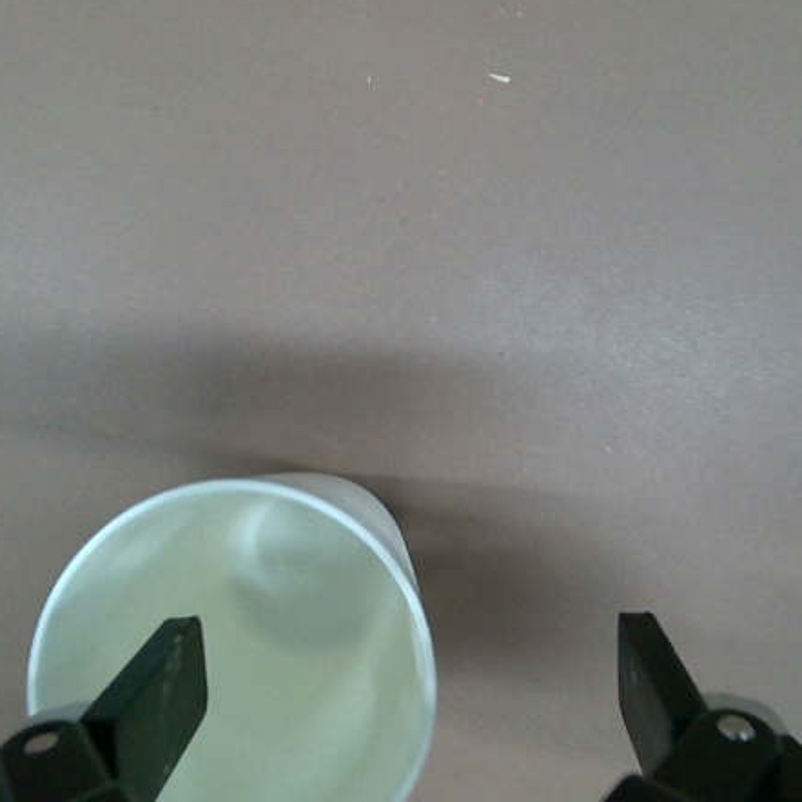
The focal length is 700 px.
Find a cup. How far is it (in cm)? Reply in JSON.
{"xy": [291, 565], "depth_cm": 20.7}
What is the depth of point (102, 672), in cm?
15.1
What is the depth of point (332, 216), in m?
0.209
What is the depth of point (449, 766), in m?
0.207
